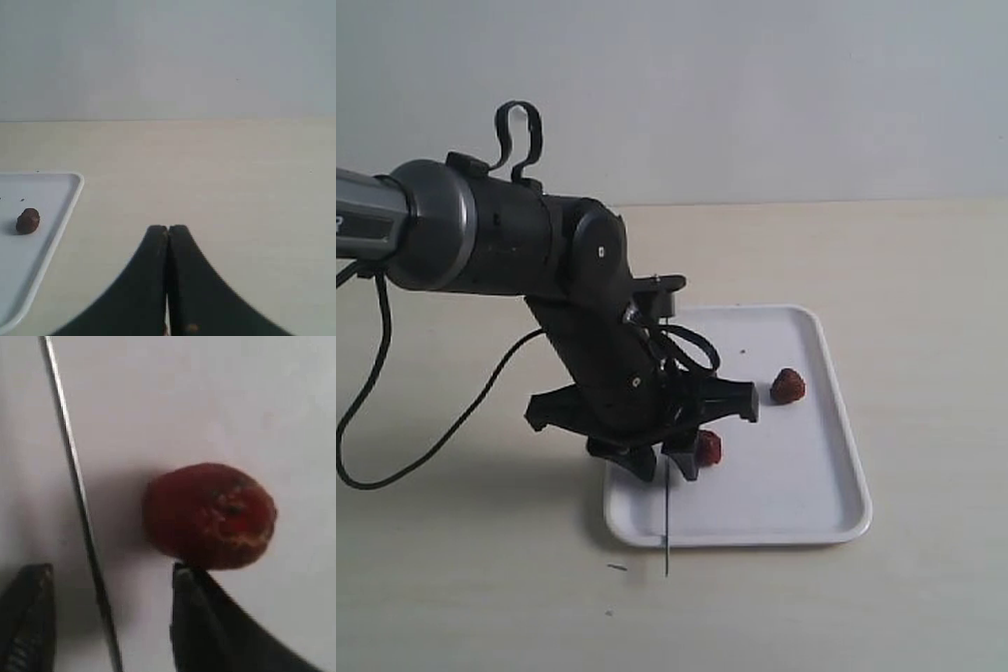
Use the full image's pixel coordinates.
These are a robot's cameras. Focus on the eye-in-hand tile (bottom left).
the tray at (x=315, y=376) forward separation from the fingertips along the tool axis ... 2.9 cm.
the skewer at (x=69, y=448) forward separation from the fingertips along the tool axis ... 1.1 cm.
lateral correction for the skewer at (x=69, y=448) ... Left.
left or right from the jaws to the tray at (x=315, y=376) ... Right.
